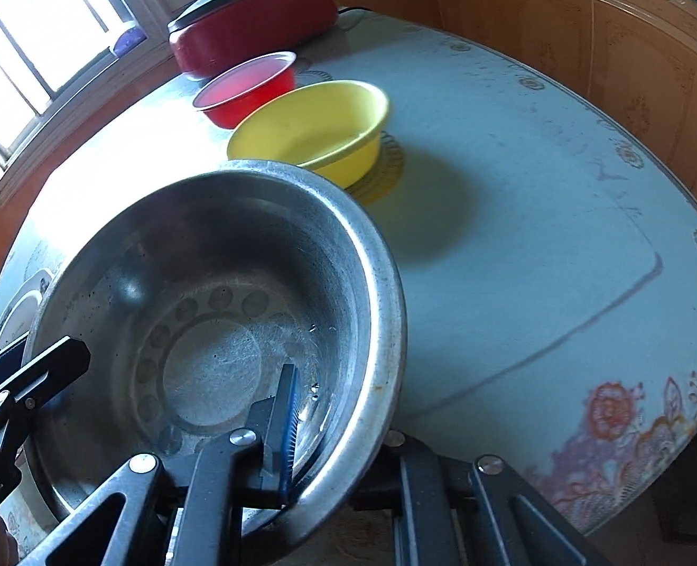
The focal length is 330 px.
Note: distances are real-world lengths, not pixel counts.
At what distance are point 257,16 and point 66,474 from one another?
59.2 centimetres

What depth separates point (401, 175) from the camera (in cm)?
20.7

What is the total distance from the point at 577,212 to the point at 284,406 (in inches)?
7.55

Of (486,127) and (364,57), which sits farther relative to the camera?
(364,57)

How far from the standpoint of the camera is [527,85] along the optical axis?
24.4 centimetres

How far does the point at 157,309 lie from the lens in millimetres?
162

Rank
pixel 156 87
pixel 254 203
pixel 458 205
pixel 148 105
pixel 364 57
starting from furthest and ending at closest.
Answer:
pixel 156 87 → pixel 148 105 → pixel 364 57 → pixel 458 205 → pixel 254 203

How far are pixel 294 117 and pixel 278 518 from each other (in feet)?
0.872

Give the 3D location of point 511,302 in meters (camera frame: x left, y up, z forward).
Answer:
(-0.080, -0.009, 0.144)

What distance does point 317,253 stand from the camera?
0.131 metres

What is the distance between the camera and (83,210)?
0.352m

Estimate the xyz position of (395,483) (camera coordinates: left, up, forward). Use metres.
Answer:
(-0.013, -0.049, 0.069)

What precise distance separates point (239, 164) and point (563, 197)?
0.189 m

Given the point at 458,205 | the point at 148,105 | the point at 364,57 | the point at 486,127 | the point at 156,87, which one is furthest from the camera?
the point at 156,87

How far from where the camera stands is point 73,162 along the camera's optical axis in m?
0.562

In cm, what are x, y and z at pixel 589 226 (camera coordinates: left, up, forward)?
(-14.5, 3.4, 15.3)

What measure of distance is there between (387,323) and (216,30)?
556 mm

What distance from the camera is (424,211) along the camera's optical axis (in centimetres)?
18.7

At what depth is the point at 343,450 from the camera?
73 mm

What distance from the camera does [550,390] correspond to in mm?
118

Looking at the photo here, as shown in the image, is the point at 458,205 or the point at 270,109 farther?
the point at 270,109

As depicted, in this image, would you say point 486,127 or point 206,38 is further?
point 206,38
